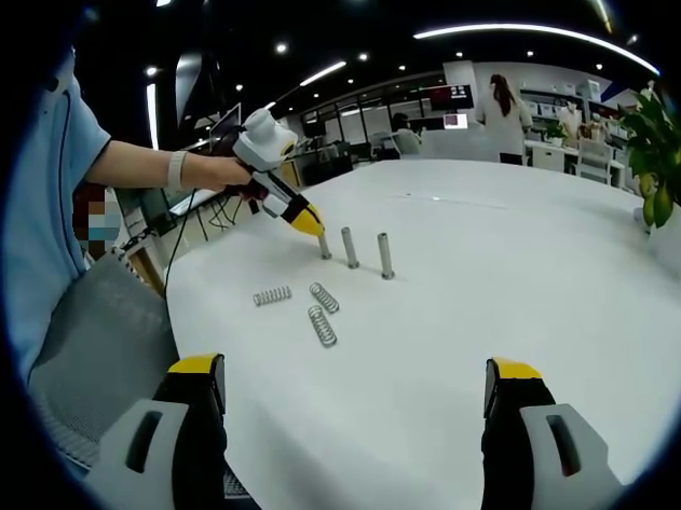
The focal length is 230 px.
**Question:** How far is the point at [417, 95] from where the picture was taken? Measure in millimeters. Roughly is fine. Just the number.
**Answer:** 4307

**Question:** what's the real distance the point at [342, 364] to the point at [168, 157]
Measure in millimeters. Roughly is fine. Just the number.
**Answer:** 346

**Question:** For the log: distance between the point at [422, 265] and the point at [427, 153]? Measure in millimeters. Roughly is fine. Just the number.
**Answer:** 1085

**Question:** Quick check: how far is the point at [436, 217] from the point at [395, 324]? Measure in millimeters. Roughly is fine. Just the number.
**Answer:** 274

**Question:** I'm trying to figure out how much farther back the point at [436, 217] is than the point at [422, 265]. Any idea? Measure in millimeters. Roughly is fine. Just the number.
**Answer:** 122

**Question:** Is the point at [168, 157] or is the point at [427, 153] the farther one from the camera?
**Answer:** point at [427, 153]

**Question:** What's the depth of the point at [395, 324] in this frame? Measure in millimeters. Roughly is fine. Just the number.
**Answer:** 212

